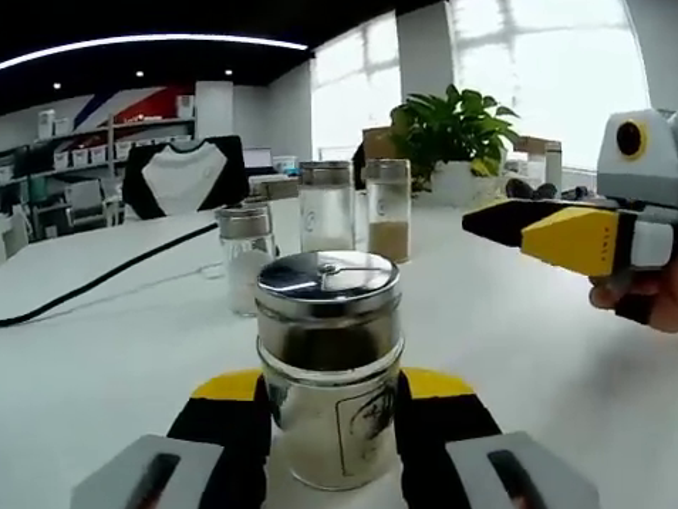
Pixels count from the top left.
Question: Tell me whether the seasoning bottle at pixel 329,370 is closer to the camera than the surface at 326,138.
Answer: Yes

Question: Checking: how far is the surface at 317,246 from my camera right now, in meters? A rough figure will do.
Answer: 0.28 m

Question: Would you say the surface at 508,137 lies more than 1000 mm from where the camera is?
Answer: No

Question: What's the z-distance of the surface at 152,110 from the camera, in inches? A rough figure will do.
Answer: 149 in

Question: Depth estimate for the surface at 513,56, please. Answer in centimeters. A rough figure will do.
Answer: 171 cm

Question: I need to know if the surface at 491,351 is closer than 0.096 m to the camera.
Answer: No

